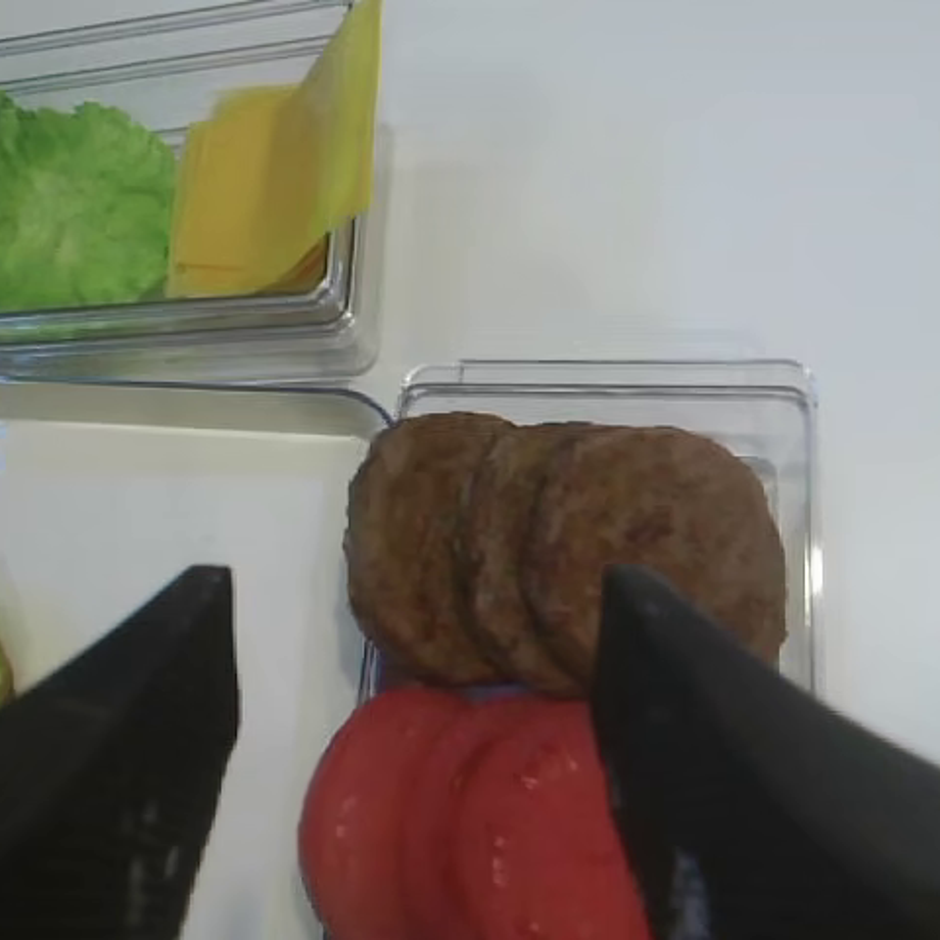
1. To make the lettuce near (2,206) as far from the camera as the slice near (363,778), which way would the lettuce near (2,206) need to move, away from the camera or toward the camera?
toward the camera
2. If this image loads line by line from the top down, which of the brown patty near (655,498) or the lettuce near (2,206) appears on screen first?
the lettuce
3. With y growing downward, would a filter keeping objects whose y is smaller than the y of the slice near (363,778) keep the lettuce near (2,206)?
yes
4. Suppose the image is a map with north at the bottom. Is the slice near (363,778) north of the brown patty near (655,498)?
yes
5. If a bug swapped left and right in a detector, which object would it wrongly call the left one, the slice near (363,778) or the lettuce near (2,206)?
the slice
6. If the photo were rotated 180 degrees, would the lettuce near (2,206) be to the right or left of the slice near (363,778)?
right
